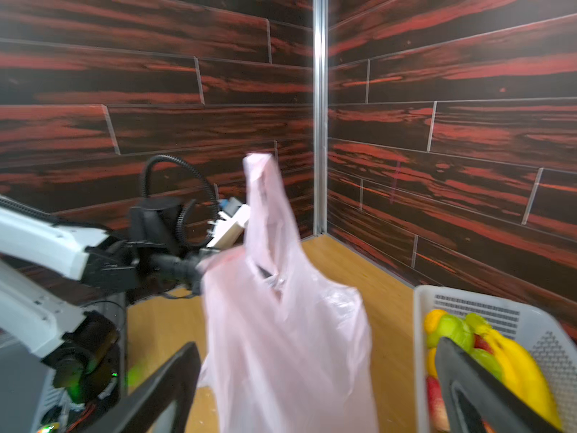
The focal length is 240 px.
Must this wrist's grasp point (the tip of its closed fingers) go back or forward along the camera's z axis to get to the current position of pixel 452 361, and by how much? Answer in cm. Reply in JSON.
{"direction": "back", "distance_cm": 1.8}

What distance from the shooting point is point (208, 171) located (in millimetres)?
810

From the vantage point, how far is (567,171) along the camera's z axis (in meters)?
0.367

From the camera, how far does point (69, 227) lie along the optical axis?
0.382 meters

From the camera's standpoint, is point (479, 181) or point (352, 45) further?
point (352, 45)

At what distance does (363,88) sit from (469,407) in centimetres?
80.1

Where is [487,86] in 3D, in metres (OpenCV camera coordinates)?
(0.402, -0.246, 0.442)

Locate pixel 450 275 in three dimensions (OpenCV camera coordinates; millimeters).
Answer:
(437, 148, 606)

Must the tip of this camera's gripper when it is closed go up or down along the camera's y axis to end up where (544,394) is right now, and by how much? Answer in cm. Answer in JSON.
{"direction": "down", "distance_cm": 21.6}

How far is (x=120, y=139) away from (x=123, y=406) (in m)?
0.758

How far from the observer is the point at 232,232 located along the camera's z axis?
1.321ft

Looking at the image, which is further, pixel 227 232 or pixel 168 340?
pixel 168 340

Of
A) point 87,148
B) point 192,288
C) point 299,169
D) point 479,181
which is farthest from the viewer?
point 299,169

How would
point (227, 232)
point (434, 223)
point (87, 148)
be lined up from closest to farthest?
point (227, 232), point (434, 223), point (87, 148)

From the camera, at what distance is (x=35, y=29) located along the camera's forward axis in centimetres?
55.9

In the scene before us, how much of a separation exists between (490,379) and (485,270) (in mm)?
619

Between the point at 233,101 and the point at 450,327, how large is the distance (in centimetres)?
79.7

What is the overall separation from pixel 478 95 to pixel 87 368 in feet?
2.875

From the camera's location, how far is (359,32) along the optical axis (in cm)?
69.7

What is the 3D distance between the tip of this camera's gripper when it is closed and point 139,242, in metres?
0.372

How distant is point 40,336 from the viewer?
43.1 cm

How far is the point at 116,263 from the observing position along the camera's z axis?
0.371 metres

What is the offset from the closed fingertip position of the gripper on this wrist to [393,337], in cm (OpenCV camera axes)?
(24.3, 22.0, 45.9)

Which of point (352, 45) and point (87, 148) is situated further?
point (352, 45)

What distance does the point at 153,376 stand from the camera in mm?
79

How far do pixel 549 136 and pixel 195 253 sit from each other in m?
0.632

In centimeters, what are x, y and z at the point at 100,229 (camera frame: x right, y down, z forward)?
(-27.4, 1.8, 39.3)
